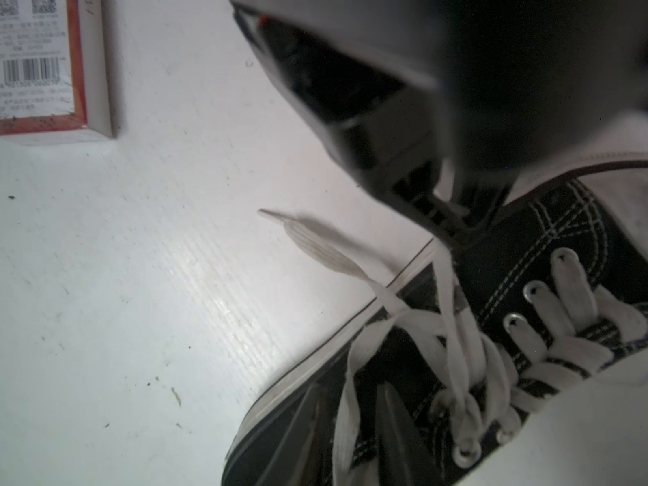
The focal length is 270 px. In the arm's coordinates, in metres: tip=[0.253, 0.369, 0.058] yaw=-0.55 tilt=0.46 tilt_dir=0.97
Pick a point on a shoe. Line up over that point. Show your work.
Shoe: at (495, 323)
Where the gripper would land: (346, 366)
Gap right in the picture ≈ 0.065 m
Gap up in the picture ≈ 0.019 m
Picture right, in the arm's axes = (cos(yaw), sin(yaw)) = (cos(-0.55), sin(-0.55)) = (0.853, -0.523)
Picture up, in the arm's axes = (-sin(yaw), cos(yaw)) = (0.523, 0.853)
Move = gap right × picture right + gap up × picture up = 0.065 × (0.853, -0.523) + 0.019 × (0.523, 0.853) = (0.065, -0.018) m
Goal = tip + move = (0.253, 0.369) + (0.065, -0.018) = (0.318, 0.351) m
Distance to move = √(0.065² + (-0.018)²) = 0.067 m
Already lined up (within 0.02 m)? 0.067 ≥ 0.02, so no
